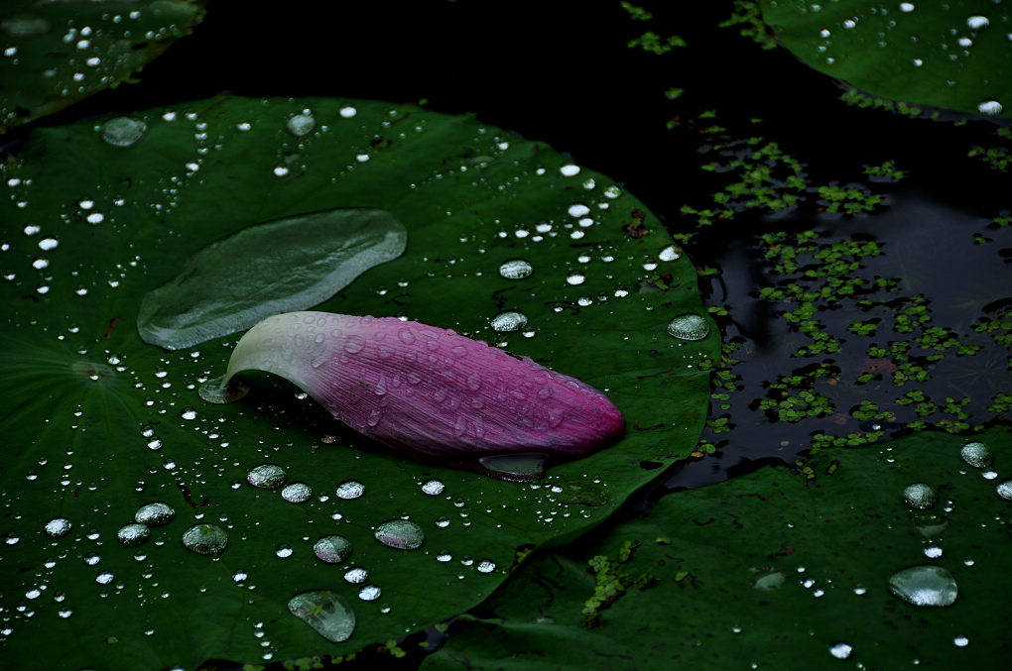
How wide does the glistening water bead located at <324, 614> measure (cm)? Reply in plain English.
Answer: The width of the glistening water bead located at <324, 614> is 1.1 centimeters.
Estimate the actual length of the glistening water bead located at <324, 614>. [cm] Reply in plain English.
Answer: Tip to tip, the glistening water bead located at <324, 614> measures about 1.7 centimeters.
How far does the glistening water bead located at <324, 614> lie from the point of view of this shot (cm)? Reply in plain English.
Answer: From the viewpoint of this photo, the glistening water bead located at <324, 614> is 32.2 centimeters away.
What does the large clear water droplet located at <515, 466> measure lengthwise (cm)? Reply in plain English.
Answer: Measured end to end, the large clear water droplet located at <515, 466> is approximately 1.7 centimeters.
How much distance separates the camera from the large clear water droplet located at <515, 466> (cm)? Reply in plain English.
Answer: By my estimate, the large clear water droplet located at <515, 466> is 35.0 centimeters from the camera.
